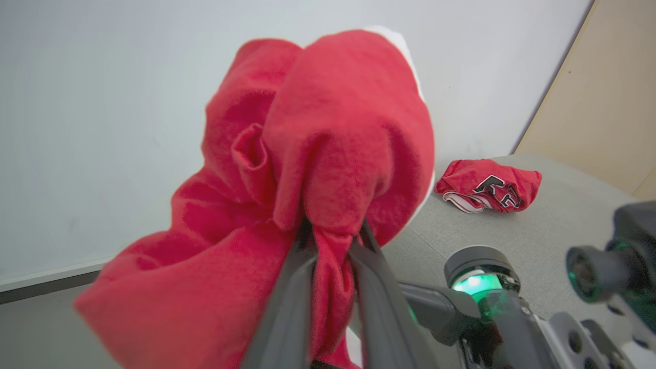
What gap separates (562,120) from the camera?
4.206 feet

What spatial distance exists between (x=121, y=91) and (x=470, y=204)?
2.478ft

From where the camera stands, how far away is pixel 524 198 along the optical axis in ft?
1.653

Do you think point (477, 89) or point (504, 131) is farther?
point (504, 131)

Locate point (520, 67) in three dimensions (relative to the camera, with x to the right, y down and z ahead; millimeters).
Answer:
(871, -583, 1101)

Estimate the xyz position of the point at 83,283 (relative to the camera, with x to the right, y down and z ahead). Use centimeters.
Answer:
(-64.0, 23.0, 62.3)

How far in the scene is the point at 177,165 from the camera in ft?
1.990

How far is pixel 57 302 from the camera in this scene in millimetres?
581

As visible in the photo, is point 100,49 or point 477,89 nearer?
point 100,49

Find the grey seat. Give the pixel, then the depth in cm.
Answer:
[538, 230], 52.3 cm

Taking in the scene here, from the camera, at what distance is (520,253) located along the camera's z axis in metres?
0.465

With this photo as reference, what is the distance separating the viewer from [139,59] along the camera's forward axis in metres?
0.467

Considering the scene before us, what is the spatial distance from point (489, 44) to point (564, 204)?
26.13 inches

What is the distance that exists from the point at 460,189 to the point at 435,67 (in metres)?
0.533

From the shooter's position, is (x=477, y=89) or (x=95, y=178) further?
(x=477, y=89)

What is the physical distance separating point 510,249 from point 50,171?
927 mm

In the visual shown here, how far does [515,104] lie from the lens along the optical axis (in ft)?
4.124

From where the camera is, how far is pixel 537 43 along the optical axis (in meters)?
1.072
